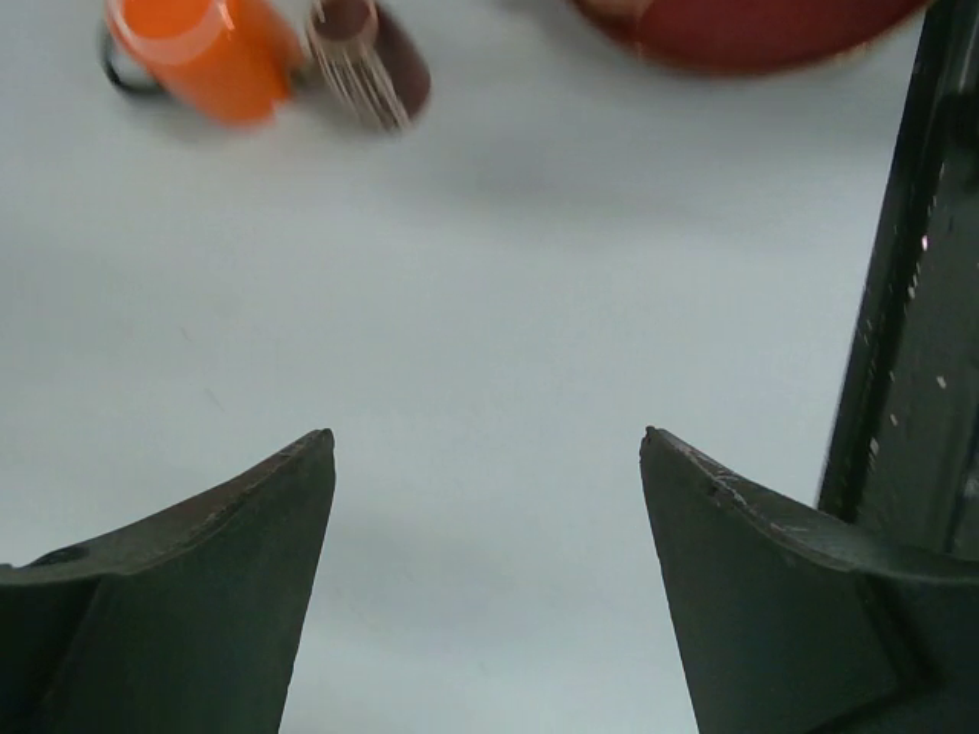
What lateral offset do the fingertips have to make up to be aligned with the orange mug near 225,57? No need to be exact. Around 16 cm to the left.
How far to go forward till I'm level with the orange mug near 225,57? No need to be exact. 29 cm or so.
